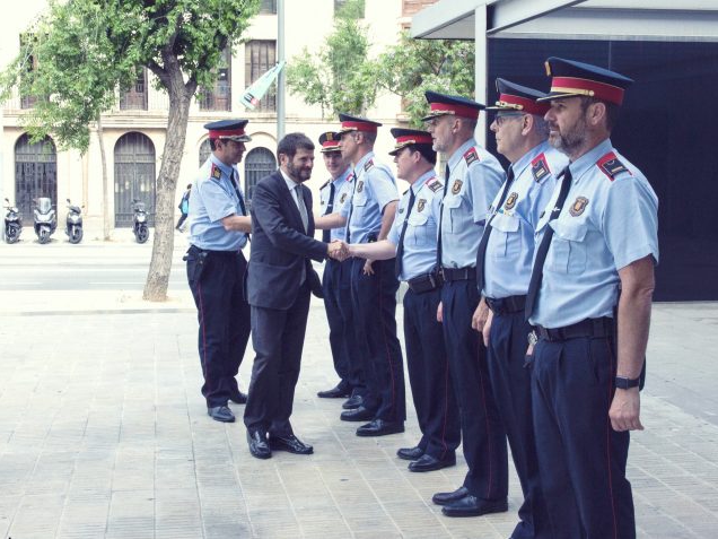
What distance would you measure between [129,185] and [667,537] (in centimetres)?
3804

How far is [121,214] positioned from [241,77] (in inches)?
269

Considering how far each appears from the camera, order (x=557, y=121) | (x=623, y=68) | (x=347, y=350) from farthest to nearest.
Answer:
(x=623, y=68), (x=347, y=350), (x=557, y=121)

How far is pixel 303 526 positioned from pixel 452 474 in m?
1.21

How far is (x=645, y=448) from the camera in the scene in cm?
667

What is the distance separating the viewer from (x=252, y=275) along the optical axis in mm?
6698

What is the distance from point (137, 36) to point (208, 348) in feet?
25.5

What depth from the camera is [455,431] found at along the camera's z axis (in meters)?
6.27

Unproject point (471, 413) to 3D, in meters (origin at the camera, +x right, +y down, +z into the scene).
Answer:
(0.55, 0.71, 5.51)

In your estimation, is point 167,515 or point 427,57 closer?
point 167,515

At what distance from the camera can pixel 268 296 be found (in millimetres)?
6575

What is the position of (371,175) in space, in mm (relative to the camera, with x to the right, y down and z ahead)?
(86, -625, 7434)

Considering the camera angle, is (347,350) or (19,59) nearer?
(347,350)

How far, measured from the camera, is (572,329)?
399 centimetres

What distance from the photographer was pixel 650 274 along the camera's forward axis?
3807 millimetres

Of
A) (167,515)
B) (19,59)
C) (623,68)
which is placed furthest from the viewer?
(19,59)

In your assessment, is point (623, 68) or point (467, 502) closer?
point (467, 502)

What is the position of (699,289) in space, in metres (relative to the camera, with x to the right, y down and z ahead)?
(4.13, 0.25, 13.63)

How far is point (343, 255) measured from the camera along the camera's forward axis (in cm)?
654

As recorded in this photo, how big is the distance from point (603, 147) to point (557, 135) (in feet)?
0.58

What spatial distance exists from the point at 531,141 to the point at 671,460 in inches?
91.8

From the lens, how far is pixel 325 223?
793 centimetres

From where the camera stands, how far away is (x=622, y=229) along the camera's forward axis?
149 inches
